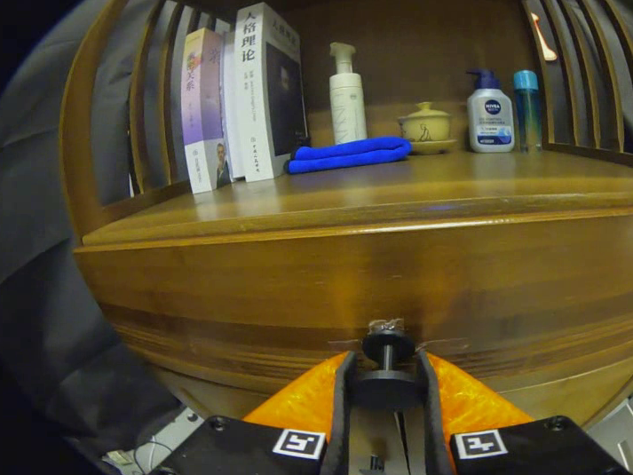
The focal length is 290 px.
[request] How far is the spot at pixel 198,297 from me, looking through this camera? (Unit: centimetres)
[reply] 16.2
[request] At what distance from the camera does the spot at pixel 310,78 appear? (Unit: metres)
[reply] 0.420
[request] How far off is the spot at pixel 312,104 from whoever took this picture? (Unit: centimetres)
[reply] 43.6
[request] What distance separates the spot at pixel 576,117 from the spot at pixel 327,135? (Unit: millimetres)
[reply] 384
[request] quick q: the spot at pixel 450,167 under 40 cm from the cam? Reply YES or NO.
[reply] YES
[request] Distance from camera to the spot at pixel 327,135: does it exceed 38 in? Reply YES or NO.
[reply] NO
